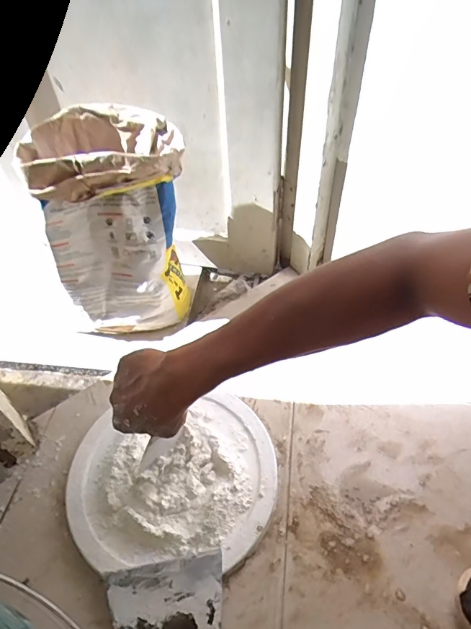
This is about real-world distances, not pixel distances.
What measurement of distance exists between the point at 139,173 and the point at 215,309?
34.4cm

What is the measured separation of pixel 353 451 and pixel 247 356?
37.3 cm

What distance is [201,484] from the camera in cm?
60.2

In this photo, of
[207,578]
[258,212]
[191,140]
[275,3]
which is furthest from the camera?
[258,212]

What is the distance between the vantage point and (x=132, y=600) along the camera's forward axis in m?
0.511

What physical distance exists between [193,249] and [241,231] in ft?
0.459

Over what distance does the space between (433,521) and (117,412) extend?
473mm

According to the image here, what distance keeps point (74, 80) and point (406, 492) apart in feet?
2.947

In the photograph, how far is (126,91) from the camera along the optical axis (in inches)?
29.91

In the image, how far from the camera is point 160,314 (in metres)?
0.845

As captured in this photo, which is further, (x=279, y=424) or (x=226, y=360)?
(x=279, y=424)

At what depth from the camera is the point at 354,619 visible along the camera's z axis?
1.672ft

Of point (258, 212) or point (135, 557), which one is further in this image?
point (258, 212)

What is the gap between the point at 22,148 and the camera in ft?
2.068

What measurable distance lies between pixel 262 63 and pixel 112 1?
255mm

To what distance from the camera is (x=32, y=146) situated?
0.641 metres

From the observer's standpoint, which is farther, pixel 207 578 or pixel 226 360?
pixel 207 578

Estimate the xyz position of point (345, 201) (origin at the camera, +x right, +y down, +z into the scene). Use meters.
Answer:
(0.205, -0.210, 0.770)

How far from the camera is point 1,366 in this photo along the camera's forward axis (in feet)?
2.844

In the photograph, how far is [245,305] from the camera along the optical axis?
0.881 metres

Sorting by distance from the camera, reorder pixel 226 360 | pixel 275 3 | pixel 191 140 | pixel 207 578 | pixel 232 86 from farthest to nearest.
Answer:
pixel 191 140, pixel 232 86, pixel 275 3, pixel 207 578, pixel 226 360

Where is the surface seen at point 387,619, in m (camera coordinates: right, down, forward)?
(0.187, 0.376, 0.509)

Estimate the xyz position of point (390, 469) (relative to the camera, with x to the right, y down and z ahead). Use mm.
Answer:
(238, 238, 635)
